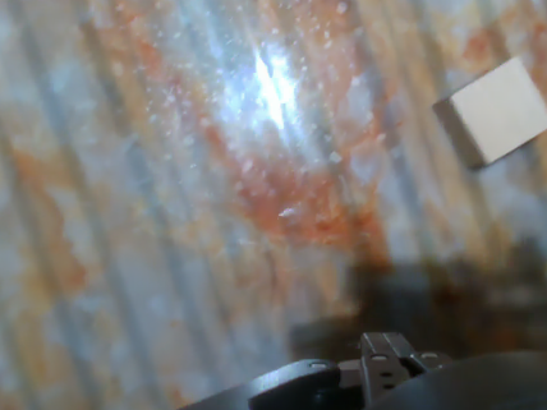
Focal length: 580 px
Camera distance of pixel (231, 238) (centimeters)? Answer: 43.0
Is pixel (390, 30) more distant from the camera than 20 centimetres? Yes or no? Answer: yes
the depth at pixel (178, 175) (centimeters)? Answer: 42.9
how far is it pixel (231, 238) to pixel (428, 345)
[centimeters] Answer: 16.7
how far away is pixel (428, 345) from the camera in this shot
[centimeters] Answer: 42.9
